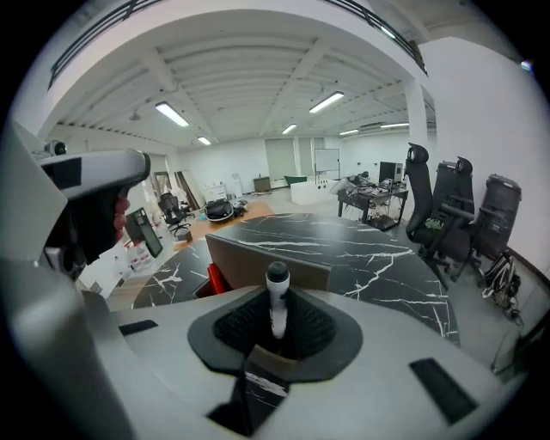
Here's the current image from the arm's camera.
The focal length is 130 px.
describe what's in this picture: A fisheye view from a gripper over a round black table with white veins, in a big white office with black chairs, desks and a whiteboard in the background.
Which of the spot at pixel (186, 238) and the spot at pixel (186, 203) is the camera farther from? spot at pixel (186, 203)
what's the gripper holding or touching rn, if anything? Looks like a white marker with a dark end
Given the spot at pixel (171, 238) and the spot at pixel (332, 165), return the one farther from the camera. spot at pixel (332, 165)
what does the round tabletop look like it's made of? It looks like dark marble, or a marble-look surface, with white veins.
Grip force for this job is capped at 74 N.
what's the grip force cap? The grip force cap is 74 N.
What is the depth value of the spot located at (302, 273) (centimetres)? 10
